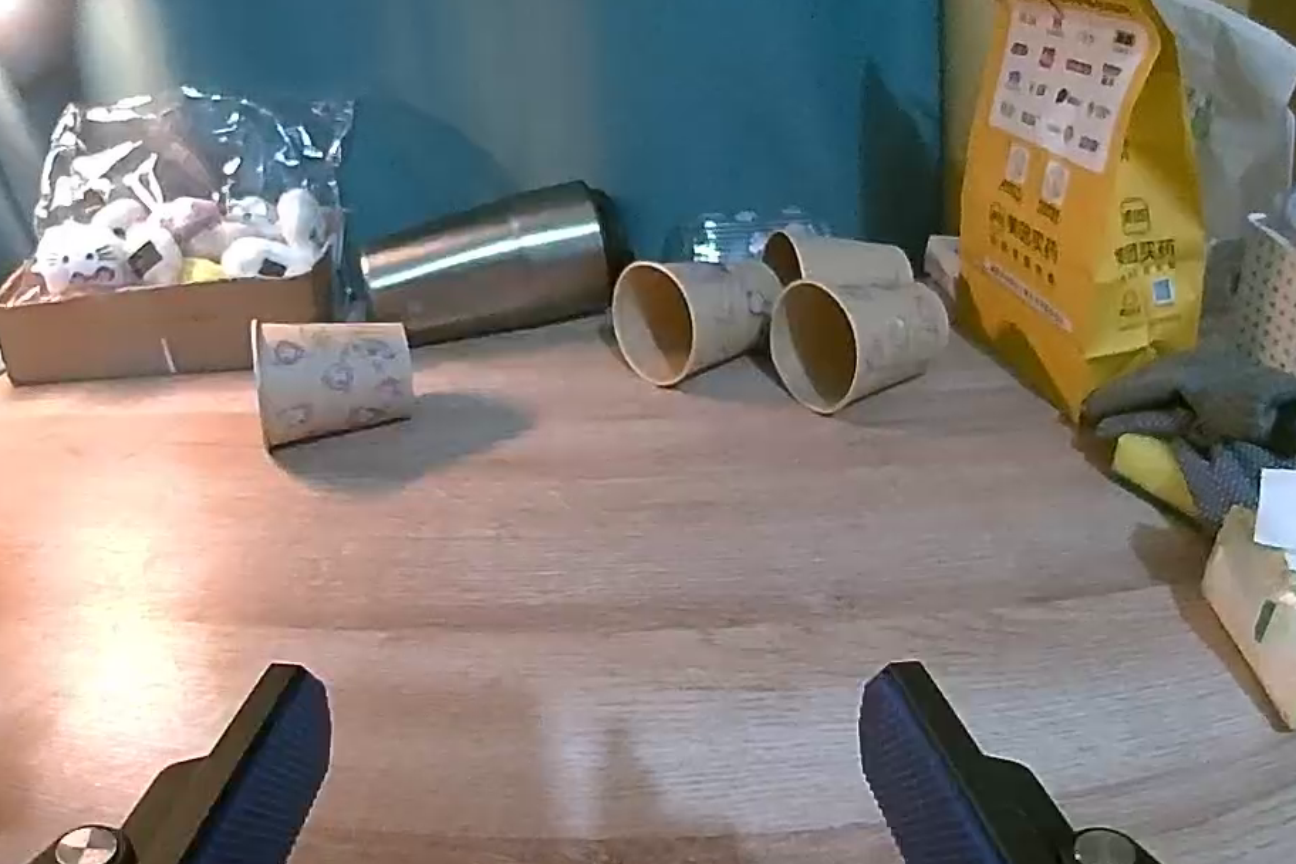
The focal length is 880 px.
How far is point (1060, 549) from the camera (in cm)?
35.5
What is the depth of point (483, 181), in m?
0.61
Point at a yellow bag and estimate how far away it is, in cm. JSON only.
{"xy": [1084, 242], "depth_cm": 39.7}
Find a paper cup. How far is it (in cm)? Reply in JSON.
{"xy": [847, 346], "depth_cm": 47.3}
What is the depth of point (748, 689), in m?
0.31
